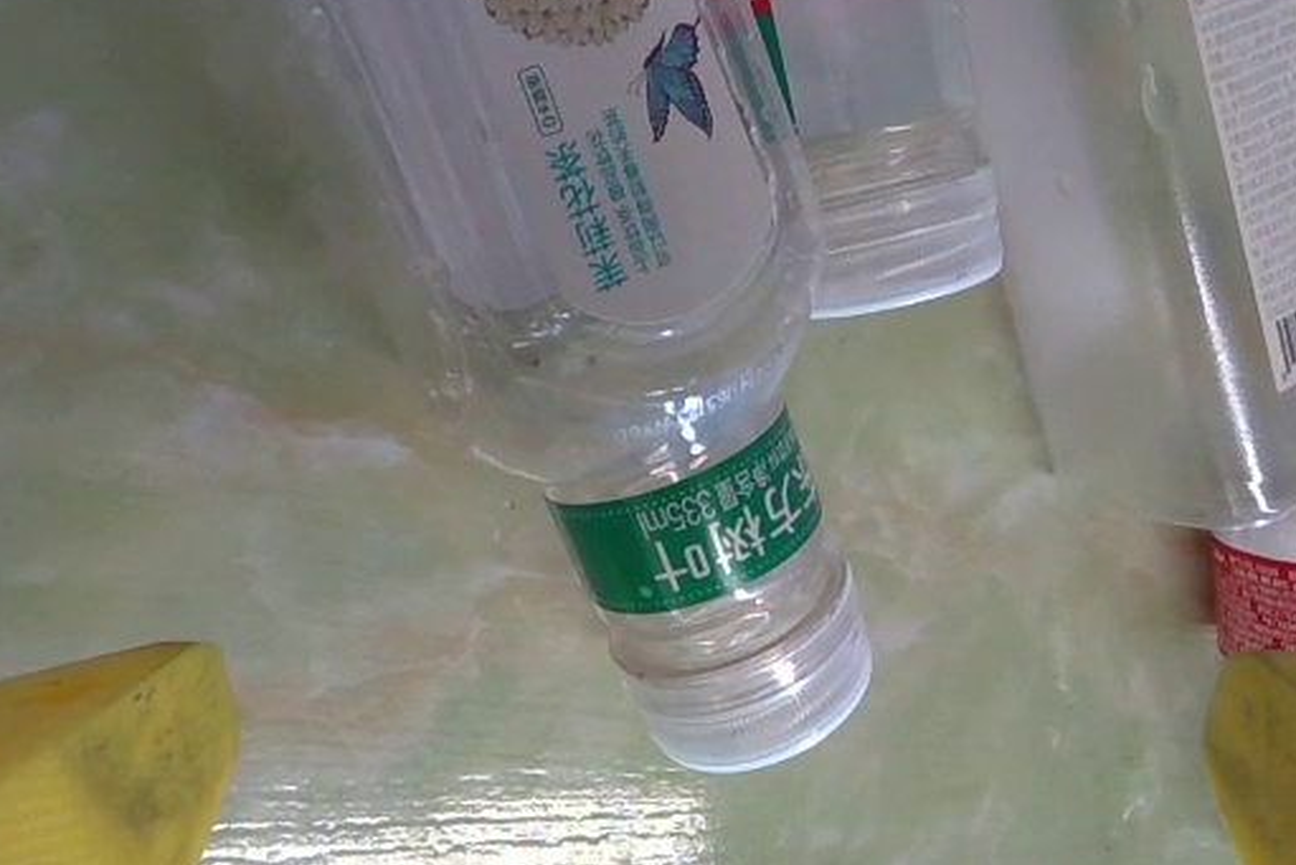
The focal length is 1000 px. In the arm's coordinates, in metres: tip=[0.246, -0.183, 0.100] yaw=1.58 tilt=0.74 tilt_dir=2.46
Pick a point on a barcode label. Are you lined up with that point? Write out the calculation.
Barcode label: at (1216, 100)
Where the gripper would land if it went straight down: (465, 514)
Gap right in the image: about 0.117 m
Gap up in the image: about 0.074 m
Image right, in the arm's axes = (cos(yaw), sin(yaw)) = (cos(1.58), sin(1.58)) = (-0.009, 1.000)
Image up, in the arm's axes = (-sin(yaw), cos(yaw)) = (-1.000, -0.009)
Move = gap right * image right + gap up * image up = 0.117 * (-0.009, 1.000) + 0.074 * (-1.000, -0.009) = (-0.075, 0.116) m
New position = tip + move = (0.246, -0.183) + (-0.075, 0.116) = (0.171, -0.067) m
Length of the move = sqrt((-0.075)^2 + 0.116^2) = 0.138 m
Lined up (within 0.02 m)? 0.138 >= 0.02, so no
